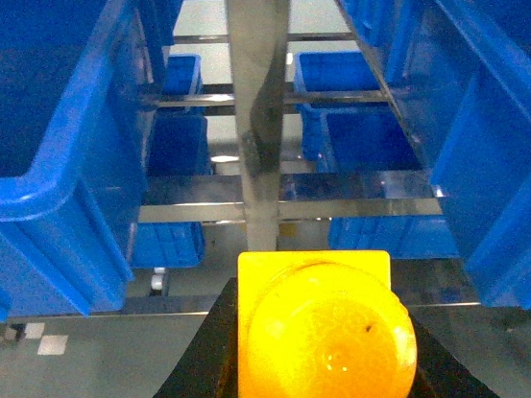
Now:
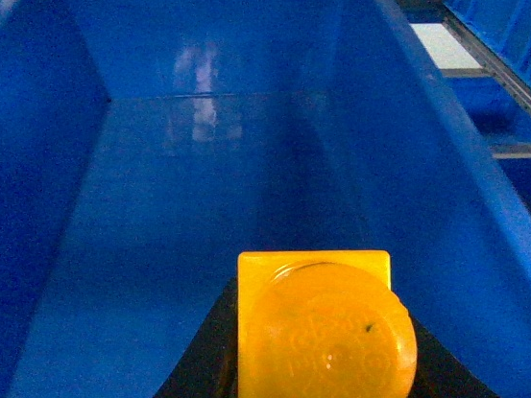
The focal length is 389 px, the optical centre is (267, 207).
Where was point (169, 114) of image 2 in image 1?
[20, 66]
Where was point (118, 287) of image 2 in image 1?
out of view
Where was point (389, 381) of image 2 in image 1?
on the gripper
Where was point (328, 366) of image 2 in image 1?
moved
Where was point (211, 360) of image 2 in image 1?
on the gripper
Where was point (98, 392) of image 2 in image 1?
out of view
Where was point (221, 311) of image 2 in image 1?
on the gripper
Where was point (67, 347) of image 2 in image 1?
out of view
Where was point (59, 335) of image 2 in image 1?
out of view
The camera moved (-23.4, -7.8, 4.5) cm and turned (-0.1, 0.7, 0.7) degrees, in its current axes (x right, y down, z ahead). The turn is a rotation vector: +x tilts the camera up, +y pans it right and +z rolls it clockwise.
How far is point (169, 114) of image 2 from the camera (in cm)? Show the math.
In image 1: (20, 66)
Lens distortion: small
Corrected for the turn = (20, 66) rotated by (0.1, -0.7, -0.7) degrees = (11, 67)
Parallax in x = 11 - 169 = -158 px
Pixels from centre = 11 - 267 = -256 px
Depth = (focal length · move right - pixels from centre · move ahead) / parallax = (389 · (-23.4) - (-256) · 4.5) / (-158) = (-9102.6 - (-1152)) / (-158) = -7950.6 / (-158) = 50.3 cm
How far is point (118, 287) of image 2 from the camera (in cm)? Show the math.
In image 1: out of view, so can't triangulate
Depth by eye ≈ 34.3 cm
